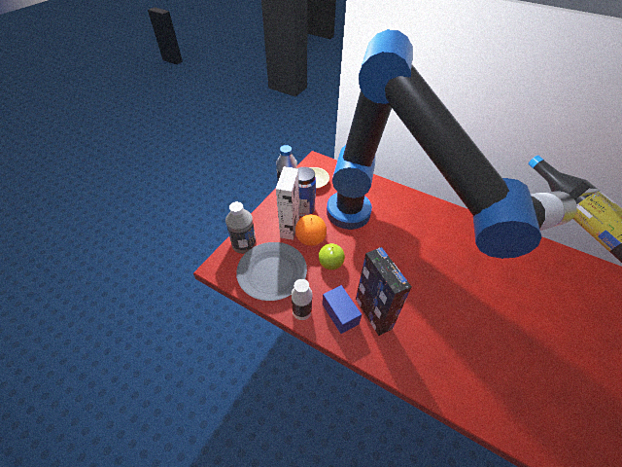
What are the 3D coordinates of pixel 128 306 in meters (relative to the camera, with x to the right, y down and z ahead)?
(-0.767, 0.309, 1.451)

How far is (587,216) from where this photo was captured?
2.442 feet

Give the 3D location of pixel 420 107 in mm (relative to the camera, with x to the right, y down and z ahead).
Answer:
(189, -218, 597)

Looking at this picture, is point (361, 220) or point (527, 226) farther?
point (361, 220)

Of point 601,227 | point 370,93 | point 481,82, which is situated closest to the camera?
point 370,93

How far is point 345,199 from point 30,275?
152.1cm

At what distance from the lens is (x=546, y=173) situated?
2.686ft

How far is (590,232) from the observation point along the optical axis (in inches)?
29.63

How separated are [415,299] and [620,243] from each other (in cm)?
42.2

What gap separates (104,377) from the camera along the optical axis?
1.268 metres

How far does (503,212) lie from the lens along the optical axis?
54.3cm

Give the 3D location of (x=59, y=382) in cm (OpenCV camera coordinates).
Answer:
(-91.3, 54.2, 125.3)

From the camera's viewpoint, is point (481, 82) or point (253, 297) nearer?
point (253, 297)

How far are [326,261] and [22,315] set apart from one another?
4.569 feet

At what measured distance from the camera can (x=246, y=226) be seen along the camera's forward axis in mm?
805

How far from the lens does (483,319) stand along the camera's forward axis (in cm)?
76.6

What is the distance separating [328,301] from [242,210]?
0.281 metres

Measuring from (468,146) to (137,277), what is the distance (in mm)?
1460

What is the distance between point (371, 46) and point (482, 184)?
1.042ft

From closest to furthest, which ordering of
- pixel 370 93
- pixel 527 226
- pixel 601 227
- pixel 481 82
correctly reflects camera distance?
1. pixel 527 226
2. pixel 370 93
3. pixel 601 227
4. pixel 481 82

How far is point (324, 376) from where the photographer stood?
128.1cm

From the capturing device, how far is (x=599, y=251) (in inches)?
42.54
